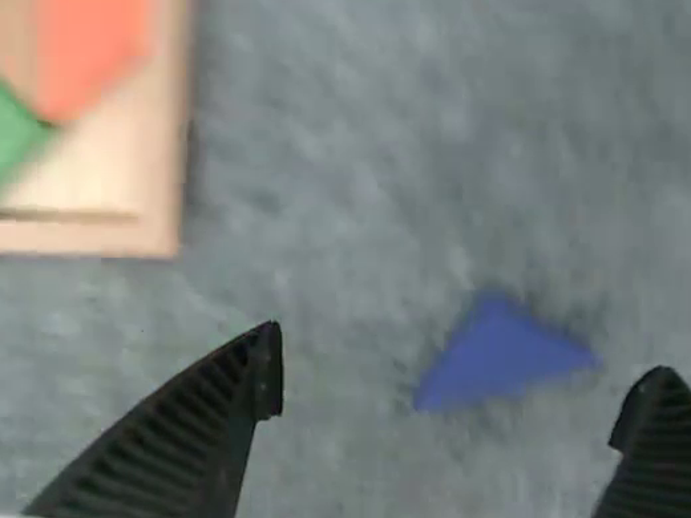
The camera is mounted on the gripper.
camera range to point (407, 112) (centimetres): 18.7
which nearer point (49, 457) or point (98, 458): point (98, 458)
camera depth of point (318, 246) (centimetres): 19.6
point (282, 76) depth (from camera) (centimetres): 18.0
point (290, 245) camera range (centimetres): 19.4
range to point (641, 4) (centimetres): 18.8
est. distance point (318, 246) to point (641, 4) (centimetres): 12.6
